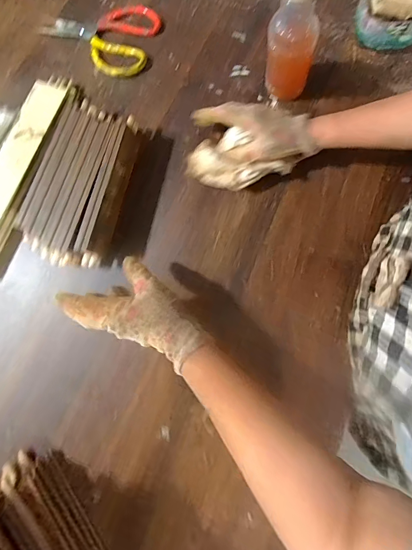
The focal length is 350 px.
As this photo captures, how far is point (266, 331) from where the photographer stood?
0.48 metres

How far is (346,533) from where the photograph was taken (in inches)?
12.05

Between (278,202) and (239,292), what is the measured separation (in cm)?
13.4

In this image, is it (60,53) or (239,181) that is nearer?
(239,181)

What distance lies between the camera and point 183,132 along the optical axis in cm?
50.3

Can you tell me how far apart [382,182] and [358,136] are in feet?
0.36

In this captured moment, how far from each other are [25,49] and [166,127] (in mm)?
286

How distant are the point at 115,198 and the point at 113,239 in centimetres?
5.7

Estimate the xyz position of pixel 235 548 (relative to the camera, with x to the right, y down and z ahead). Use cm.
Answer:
(3.9, 26.6, 48.2)

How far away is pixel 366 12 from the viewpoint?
40.0 cm

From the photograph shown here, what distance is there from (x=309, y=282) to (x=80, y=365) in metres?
0.31

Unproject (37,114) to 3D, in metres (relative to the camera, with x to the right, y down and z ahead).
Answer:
(-0.247, -0.242, 0.493)

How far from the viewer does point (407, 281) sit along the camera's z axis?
0.26 m

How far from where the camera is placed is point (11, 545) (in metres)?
0.43

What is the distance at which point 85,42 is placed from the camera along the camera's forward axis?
51.7 centimetres

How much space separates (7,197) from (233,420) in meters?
0.40

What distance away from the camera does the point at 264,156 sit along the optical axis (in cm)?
43.1

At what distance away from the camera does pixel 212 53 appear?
489 mm

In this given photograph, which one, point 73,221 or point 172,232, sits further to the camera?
point 172,232

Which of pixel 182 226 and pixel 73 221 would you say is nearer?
pixel 73 221

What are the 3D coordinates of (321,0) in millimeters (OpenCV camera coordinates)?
(193, -459, 466)
